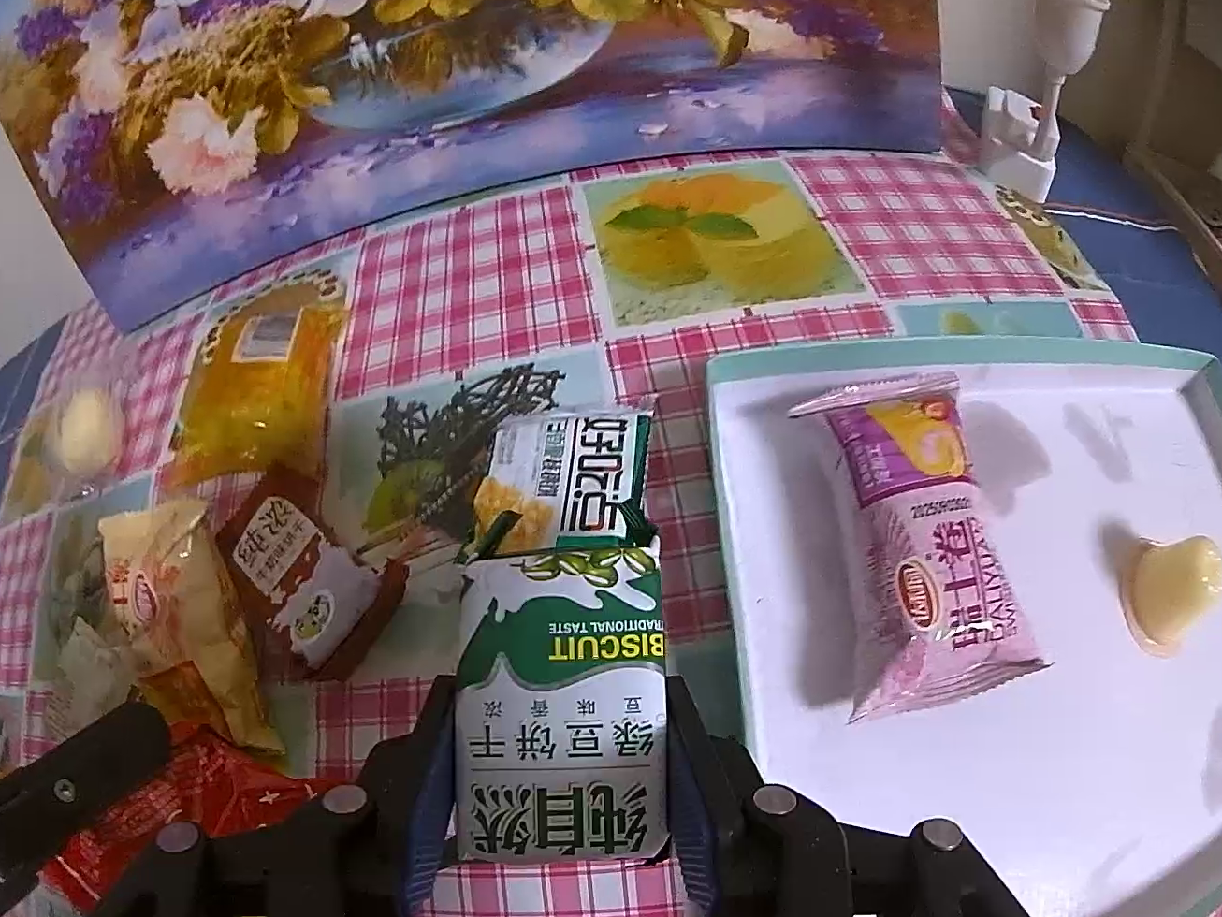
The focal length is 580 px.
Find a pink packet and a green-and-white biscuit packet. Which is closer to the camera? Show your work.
Pink packet: pixel (939, 620), depth ≈ 12.4 cm
Green-and-white biscuit packet: pixel (560, 721), depth ≈ 10.0 cm
Depths: 10.0 < 12.4
Closer: green-and-white biscuit packet
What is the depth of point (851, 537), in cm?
15.0
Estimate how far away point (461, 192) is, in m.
0.28
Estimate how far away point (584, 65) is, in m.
0.22
